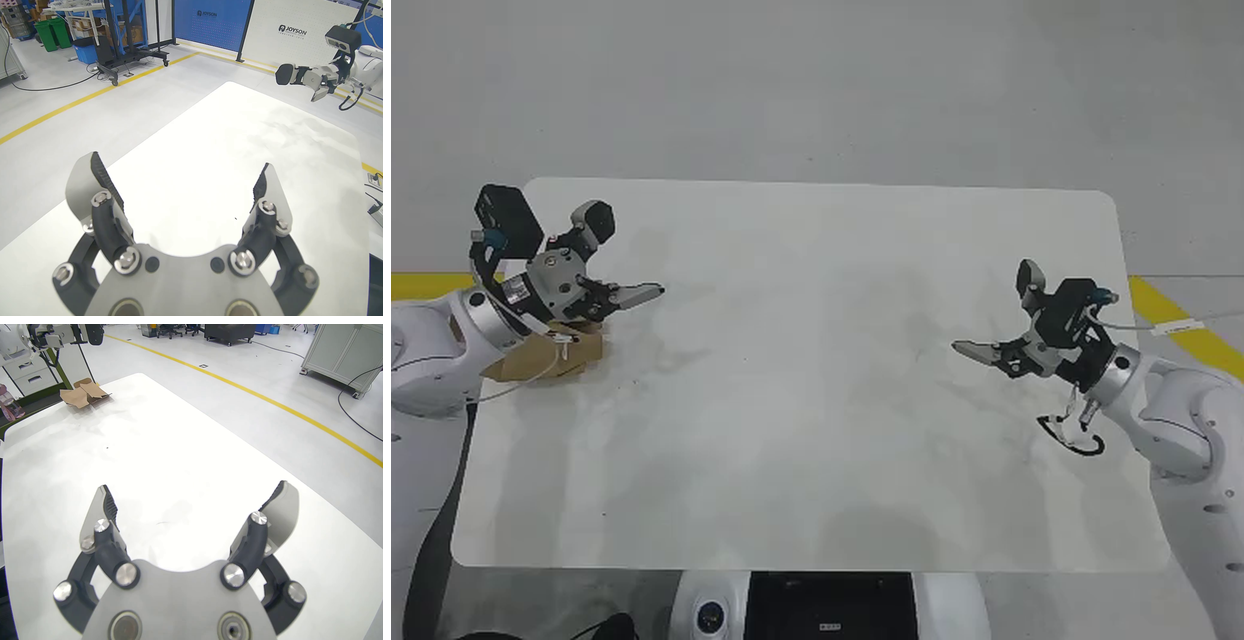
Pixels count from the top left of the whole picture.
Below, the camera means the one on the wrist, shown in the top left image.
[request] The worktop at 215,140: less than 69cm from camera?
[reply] yep
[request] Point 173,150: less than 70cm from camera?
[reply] yep
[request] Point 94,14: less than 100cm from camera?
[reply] nope
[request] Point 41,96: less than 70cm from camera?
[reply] nope
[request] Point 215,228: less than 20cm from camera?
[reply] nope
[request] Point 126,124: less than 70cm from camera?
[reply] nope
